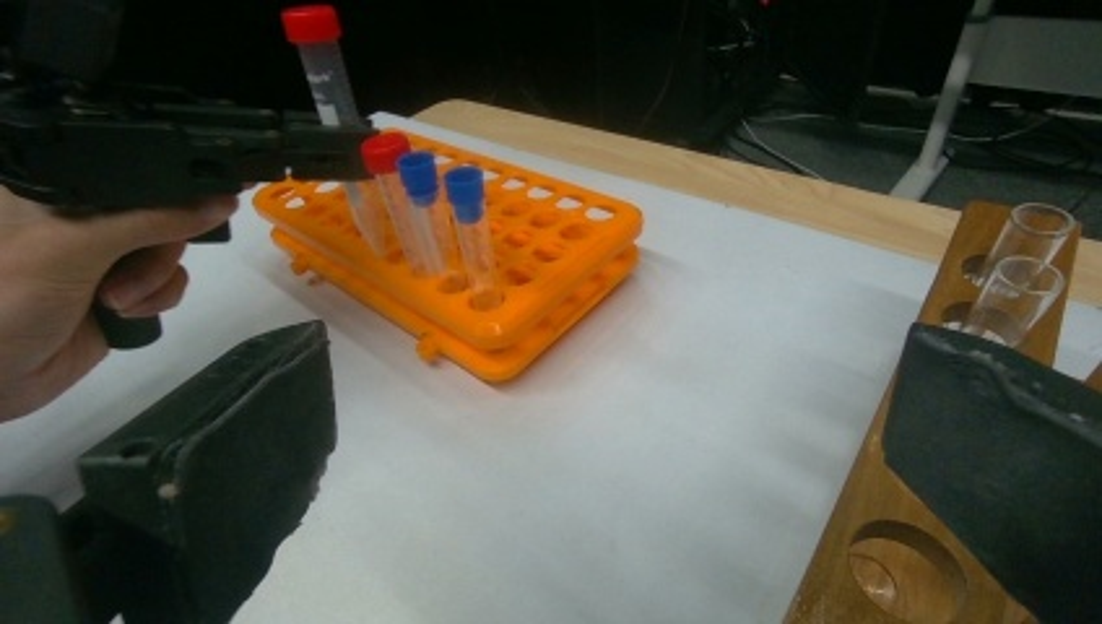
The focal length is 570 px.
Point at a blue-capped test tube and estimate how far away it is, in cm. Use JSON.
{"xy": [463, 185], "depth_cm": 22.3}
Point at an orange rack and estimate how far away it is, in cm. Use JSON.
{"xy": [565, 227], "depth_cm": 30.7}
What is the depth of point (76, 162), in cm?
19.0
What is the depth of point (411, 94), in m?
1.399
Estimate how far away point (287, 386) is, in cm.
7.4
